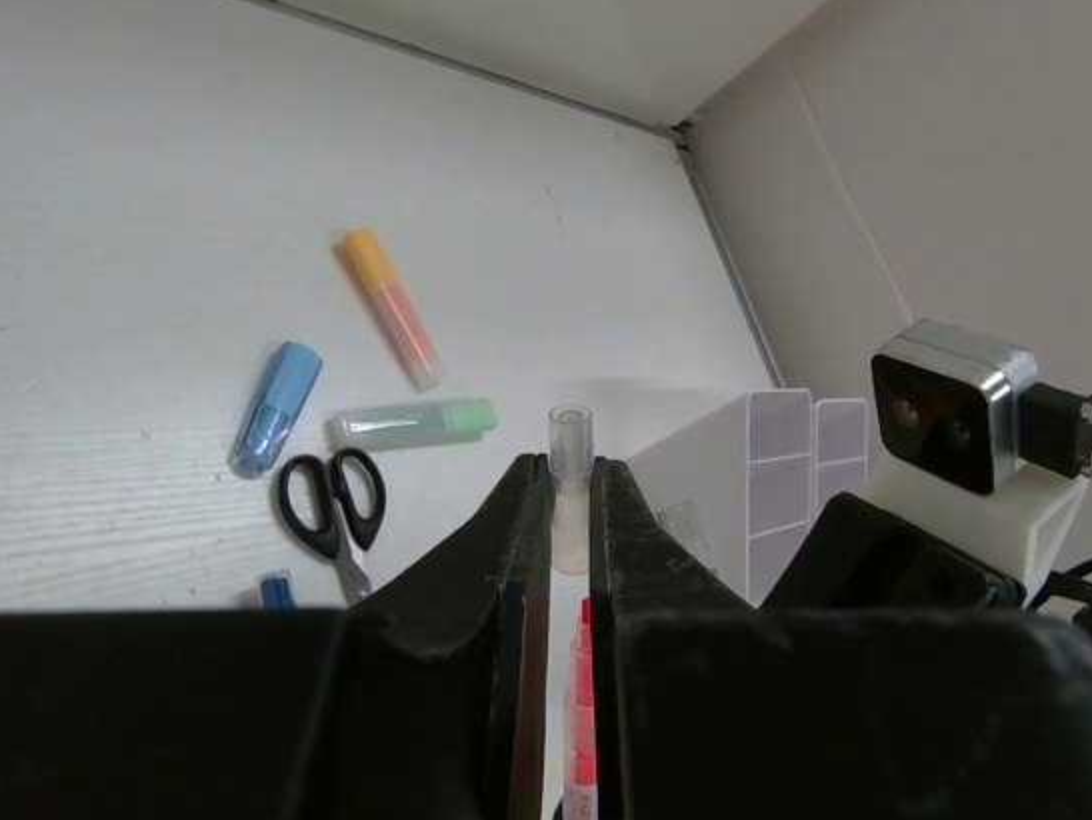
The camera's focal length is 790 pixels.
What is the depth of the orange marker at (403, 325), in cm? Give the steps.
True size ≈ 11.7 cm
Endpoints: (354, 230), (434, 384)
Size in the image = √((434 − 354)² + (384 − 230)²) = 174 px
Distance = focal length × true size / size in the image = 790 × 11.7 / 174 = 53.1 cm
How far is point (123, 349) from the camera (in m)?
0.407
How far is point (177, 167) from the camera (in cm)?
47.3
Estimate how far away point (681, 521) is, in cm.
60.7
